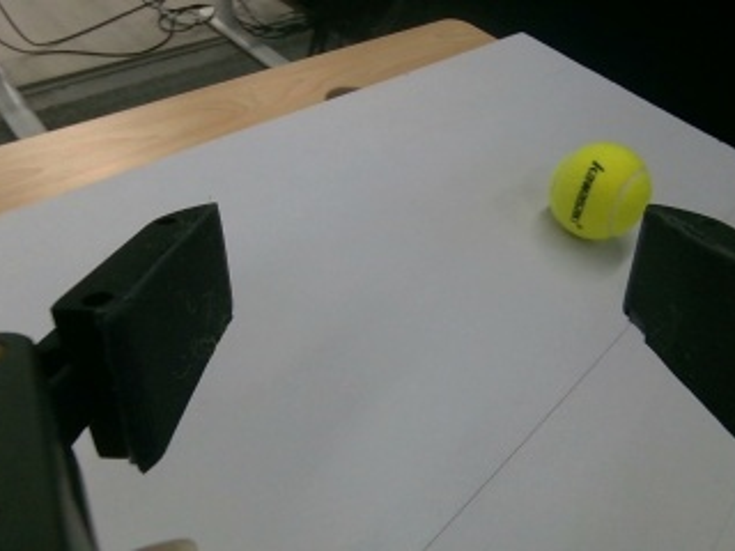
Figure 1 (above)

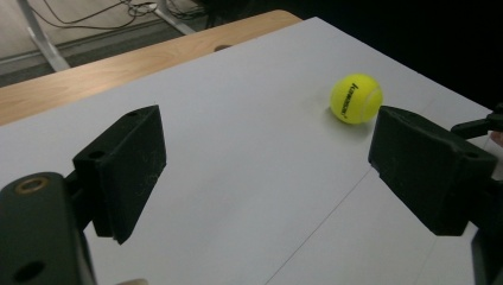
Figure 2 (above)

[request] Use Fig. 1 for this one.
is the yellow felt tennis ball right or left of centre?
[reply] right
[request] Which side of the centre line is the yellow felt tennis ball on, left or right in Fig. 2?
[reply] right
